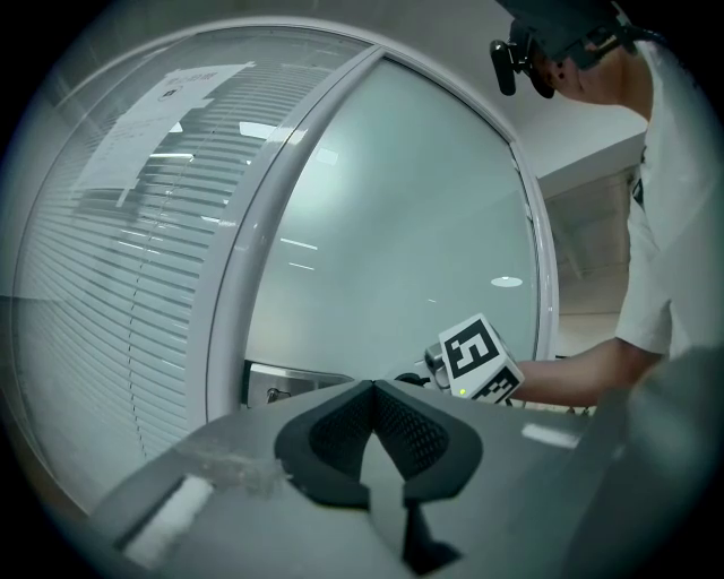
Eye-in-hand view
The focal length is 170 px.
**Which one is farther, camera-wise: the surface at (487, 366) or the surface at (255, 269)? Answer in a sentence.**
The surface at (255, 269) sits farther back.

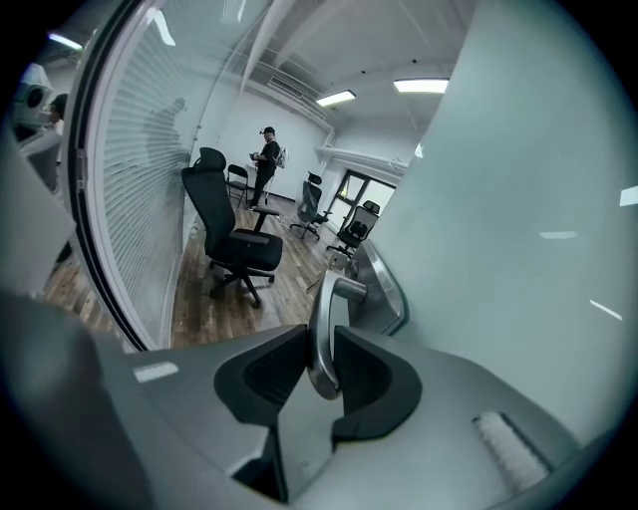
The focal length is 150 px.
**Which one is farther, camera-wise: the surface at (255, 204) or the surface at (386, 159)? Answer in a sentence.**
The surface at (255, 204) sits farther back.

